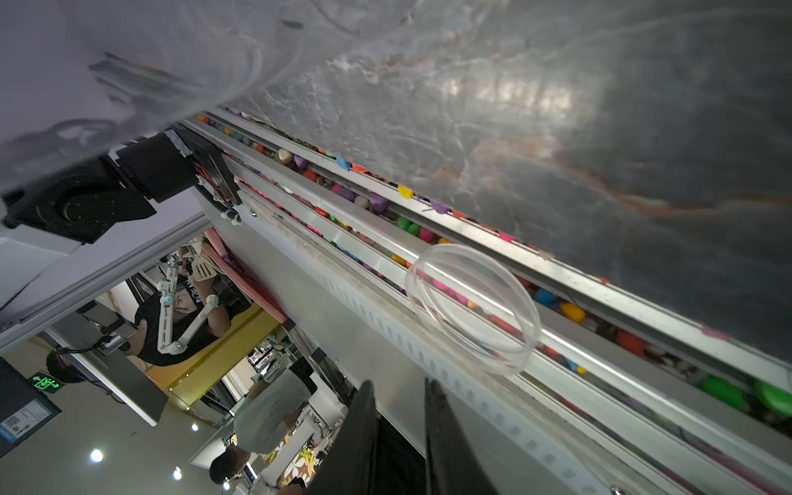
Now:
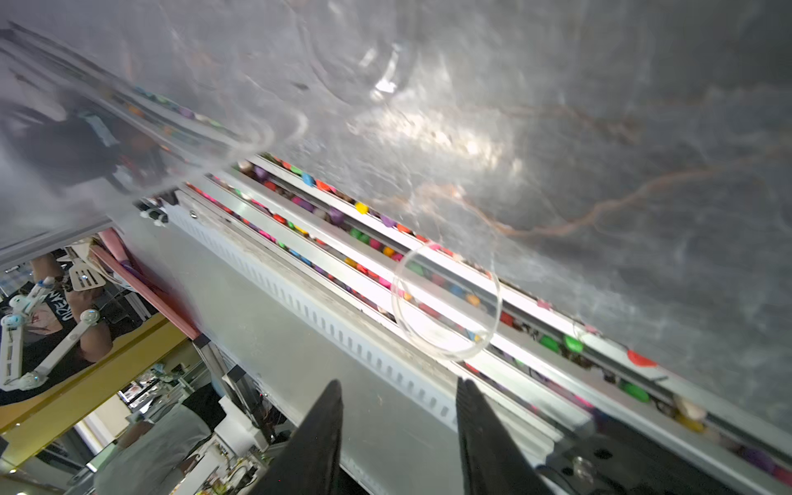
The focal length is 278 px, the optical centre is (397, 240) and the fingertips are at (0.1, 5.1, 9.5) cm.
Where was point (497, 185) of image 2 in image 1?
[626, 123]
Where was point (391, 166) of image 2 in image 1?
[430, 122]
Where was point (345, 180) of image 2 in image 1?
[374, 155]
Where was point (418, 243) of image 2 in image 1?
[485, 232]
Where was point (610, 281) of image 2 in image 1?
out of view
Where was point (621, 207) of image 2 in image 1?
out of view
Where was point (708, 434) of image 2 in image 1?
out of view
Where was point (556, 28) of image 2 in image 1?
out of view
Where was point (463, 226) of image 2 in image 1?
[557, 207]
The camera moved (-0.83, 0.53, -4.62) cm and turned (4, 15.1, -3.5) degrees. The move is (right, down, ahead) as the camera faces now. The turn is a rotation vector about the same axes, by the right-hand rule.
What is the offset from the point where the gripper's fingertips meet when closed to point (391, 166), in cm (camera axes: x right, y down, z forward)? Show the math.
In image 1: (430, 122)
Lens distortion: small
Corrected for the turn = (430, 122) rotated by (-4, -15.1, 3.5) degrees = (363, 144)
Shift in x = 363 - 391 = -28 px
Pixels from centre = 363 - 397 = -34 px
Depth = (focal length * move right - pixels from centre * move ahead) / shift = (278 * (-0.83) - (-34) * (-4.62)) / (-28) = (-230.74 - 157.08) / (-28) = -387.82 / (-28) = 13.9 cm
Right of the camera ~ -0.3 cm
Down from the camera ~ -3.5 cm
Offset = (right, down, depth) - fingertips = (-0.3, -3.5, 13.9) - (0.1, 5.1, 9.5) = (-0.4, -8.6, 4.4) cm
Between the fingers? no
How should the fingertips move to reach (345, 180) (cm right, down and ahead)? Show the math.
In image 1: (374, 155)
Lens distortion: small
Corrected for the turn = (374, 155) rotated by (-4, -15.1, 3.5) degrees = (303, 168)
Shift in x = 303 - 345 = -42 px
Pixels from centre = 303 - 397 = -94 px
Depth = (focal length * move right - pixels from centre * move ahead) / shift = (278 * (-0.83) - (-94) * (-4.62)) / (-42) = (-230.74 - 434.28) / (-42) = -665.02 / (-42) = 15.8 cm
Right of the camera ~ -3.0 cm
Down from the camera ~ -3.2 cm
Offset = (right, down, depth) - fingertips = (-3.0, -3.2, 15.8) - (0.1, 5.1, 9.5) = (-3.1, -8.3, 6.3) cm
Between the fingers? no
